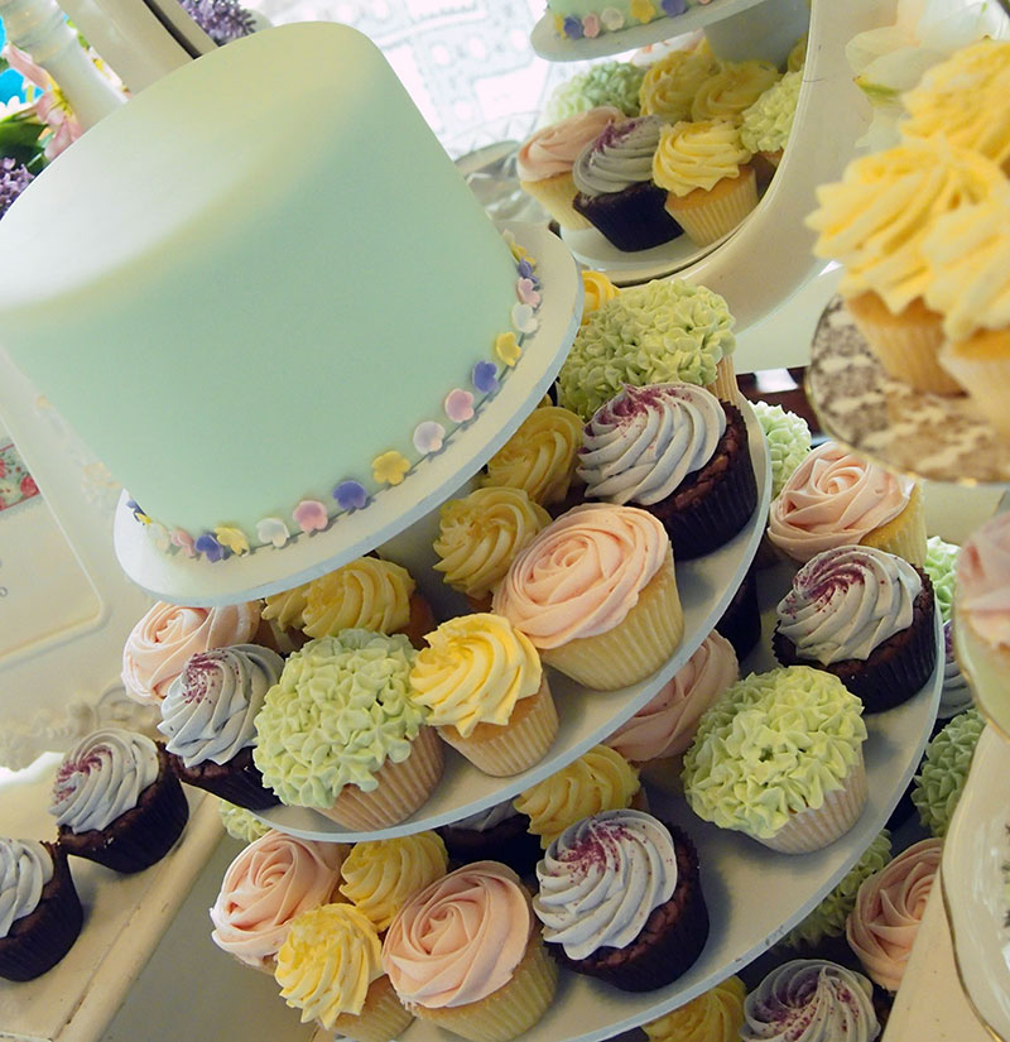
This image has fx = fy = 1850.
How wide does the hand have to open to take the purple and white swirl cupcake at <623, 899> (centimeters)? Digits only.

7.2

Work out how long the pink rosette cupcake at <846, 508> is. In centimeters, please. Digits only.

6.8

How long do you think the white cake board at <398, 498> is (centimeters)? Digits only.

17.9

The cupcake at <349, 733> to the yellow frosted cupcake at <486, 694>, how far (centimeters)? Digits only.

5.6

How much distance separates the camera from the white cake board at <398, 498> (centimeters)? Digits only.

67.0

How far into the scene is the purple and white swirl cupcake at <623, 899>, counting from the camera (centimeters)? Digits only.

71.9

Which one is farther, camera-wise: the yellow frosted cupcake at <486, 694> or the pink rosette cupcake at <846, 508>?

pink rosette cupcake

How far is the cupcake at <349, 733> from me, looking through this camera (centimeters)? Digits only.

69.4

